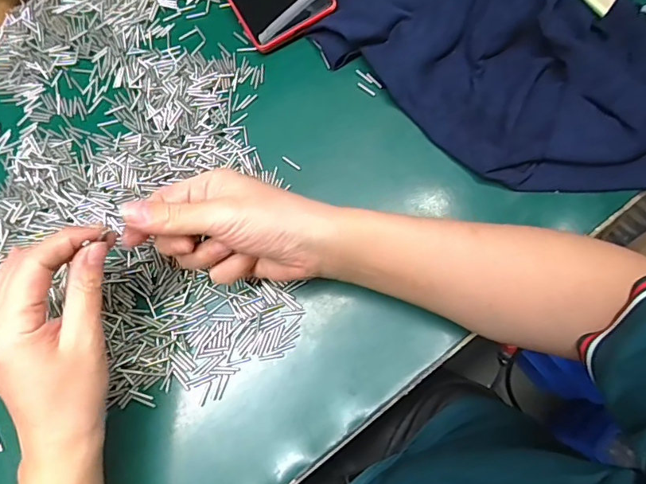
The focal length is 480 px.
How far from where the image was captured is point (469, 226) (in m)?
0.297

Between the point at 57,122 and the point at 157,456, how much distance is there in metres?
0.274

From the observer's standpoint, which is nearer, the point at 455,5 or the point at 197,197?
the point at 197,197

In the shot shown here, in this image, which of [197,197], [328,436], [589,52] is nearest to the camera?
[197,197]

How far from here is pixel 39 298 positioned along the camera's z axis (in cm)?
24.2

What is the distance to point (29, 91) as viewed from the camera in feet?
1.281

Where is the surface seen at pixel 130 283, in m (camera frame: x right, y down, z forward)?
(-0.144, 0.031, 0.350)

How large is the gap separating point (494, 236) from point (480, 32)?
0.606 feet

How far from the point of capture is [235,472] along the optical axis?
12.72 inches

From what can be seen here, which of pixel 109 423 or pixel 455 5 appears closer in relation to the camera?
pixel 109 423

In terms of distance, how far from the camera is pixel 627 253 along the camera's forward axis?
288 millimetres

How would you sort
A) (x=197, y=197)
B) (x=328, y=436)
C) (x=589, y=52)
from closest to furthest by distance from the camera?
(x=197, y=197)
(x=328, y=436)
(x=589, y=52)

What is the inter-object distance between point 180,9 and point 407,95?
215 millimetres

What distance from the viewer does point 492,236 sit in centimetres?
29.3

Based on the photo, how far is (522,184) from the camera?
0.359m

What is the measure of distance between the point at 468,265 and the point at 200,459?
22.0cm

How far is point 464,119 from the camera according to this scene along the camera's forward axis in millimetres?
370

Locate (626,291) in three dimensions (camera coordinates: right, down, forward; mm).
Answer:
(173, 28, 280)

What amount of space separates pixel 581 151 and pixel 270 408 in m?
0.290

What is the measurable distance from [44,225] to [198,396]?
0.178 metres

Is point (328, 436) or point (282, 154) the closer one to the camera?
point (328, 436)

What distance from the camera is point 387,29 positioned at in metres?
0.375

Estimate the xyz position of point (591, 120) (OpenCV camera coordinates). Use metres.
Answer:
(0.194, -0.089, 0.349)
